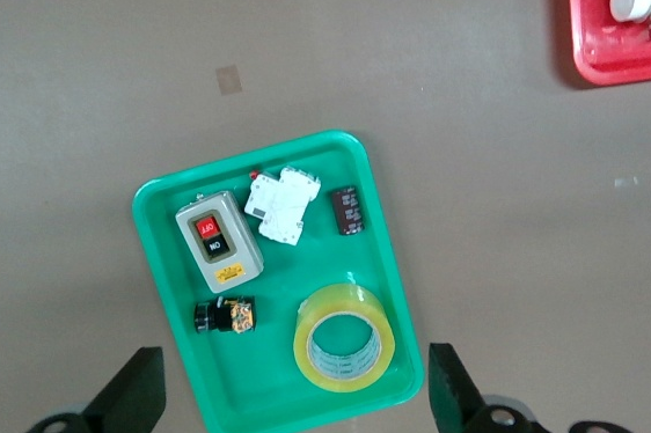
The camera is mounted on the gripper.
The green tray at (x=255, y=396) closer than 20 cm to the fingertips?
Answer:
no
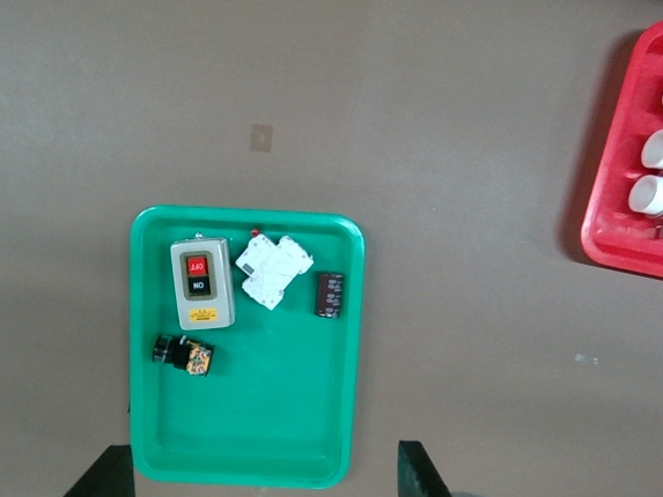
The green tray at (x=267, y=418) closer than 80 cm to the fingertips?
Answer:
yes
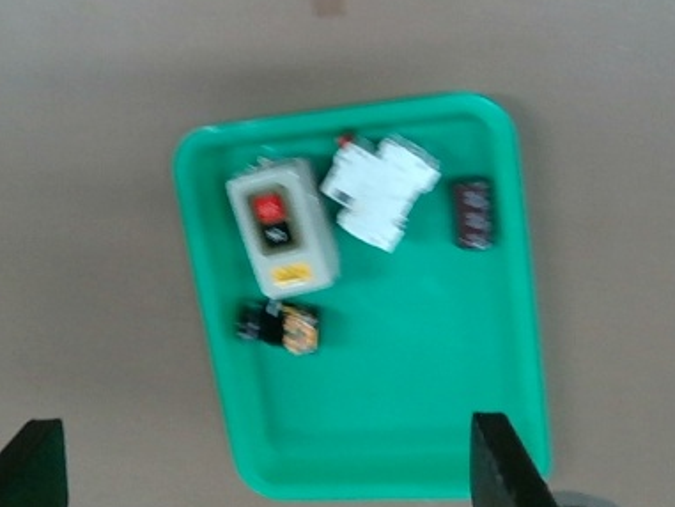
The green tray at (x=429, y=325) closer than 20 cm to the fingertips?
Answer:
no
